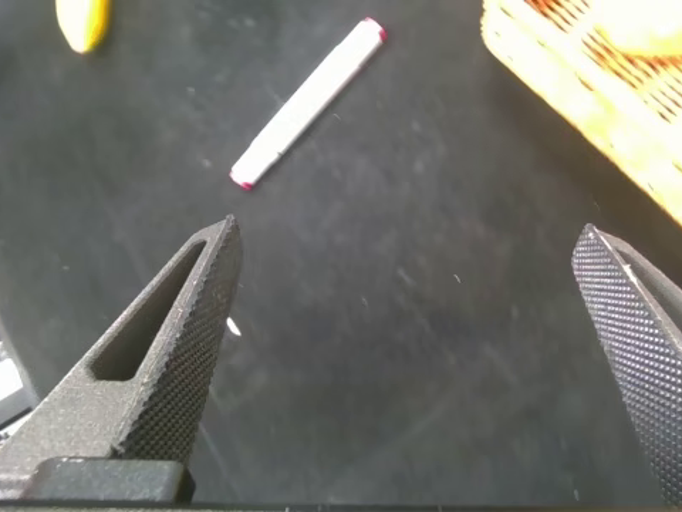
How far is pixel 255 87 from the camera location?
0.37m

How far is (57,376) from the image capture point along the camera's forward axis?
411mm

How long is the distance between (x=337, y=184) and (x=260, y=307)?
0.11 m

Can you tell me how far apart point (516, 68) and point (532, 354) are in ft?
0.59

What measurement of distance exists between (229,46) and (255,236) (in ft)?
0.53

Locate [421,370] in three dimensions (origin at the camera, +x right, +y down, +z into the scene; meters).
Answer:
(0.052, 0.074, 0.293)

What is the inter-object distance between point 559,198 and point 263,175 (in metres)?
0.21

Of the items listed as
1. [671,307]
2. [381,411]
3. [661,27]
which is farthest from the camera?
[381,411]

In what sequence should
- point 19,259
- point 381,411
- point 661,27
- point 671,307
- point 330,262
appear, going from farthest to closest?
point 19,259
point 330,262
point 381,411
point 661,27
point 671,307

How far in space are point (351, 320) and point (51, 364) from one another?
11.05 inches

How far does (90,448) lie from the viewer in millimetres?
72

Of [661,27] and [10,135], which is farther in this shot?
[10,135]

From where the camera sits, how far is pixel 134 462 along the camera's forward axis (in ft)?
0.23

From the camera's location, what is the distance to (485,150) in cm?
29.6

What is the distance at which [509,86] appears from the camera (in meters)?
0.30

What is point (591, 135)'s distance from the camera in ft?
0.88

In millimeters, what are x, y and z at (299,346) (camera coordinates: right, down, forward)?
(-29, 64, 328)

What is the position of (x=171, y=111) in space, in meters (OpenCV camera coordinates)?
(-0.142, -0.121, 0.398)

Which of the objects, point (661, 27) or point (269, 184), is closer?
point (661, 27)

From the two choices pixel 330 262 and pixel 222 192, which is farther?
pixel 222 192

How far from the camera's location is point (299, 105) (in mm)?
350

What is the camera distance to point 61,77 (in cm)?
45.1

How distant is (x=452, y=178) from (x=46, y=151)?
379 millimetres
